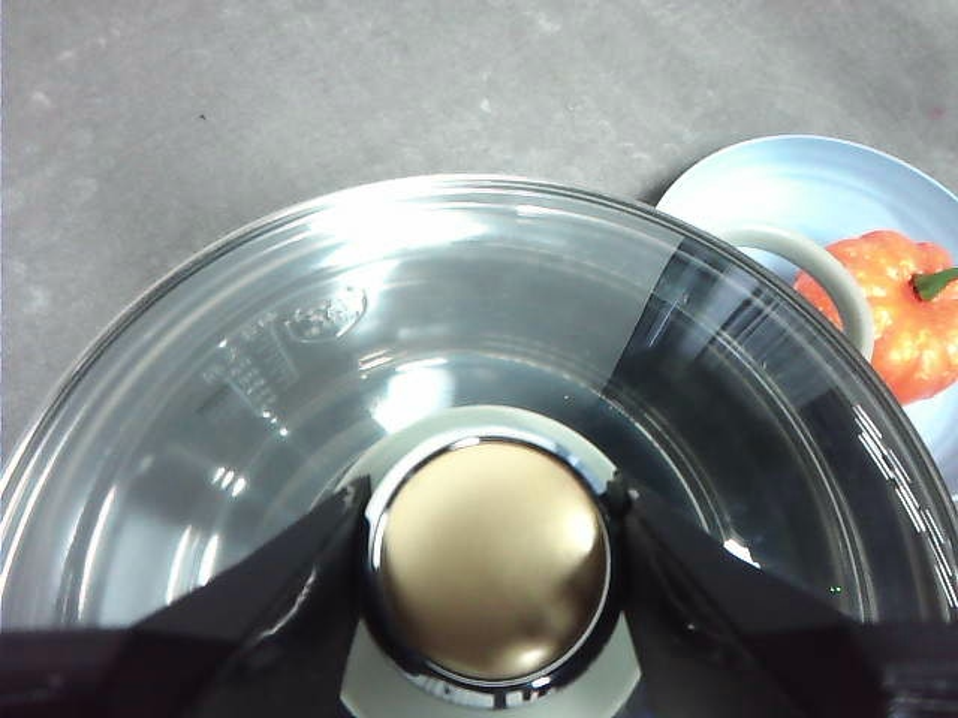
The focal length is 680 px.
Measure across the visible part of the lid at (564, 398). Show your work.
Real span ≈ 21.2 cm
Edges: (53, 402), (890, 397)
Span in the image = √((890 − 53)² + (402 − 397)²) = 837 px
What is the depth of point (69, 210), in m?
0.347
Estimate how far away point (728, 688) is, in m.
0.078
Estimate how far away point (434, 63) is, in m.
0.394
